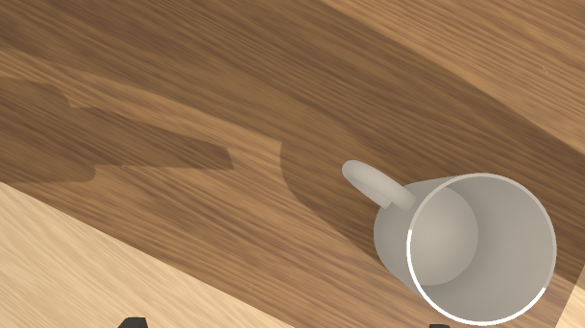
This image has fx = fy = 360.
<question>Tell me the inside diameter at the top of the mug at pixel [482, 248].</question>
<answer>About 7.2 centimeters.</answer>
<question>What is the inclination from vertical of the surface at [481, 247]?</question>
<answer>About 2 deg.</answer>
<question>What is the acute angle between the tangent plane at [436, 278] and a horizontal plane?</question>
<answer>About 1 deg.</answer>
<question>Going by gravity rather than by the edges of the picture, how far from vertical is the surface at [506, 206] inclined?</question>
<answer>About 0 deg.</answer>
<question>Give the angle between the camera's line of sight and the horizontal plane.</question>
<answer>About 84 deg.</answer>
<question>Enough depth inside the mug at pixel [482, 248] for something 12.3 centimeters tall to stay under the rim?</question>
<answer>No.</answer>
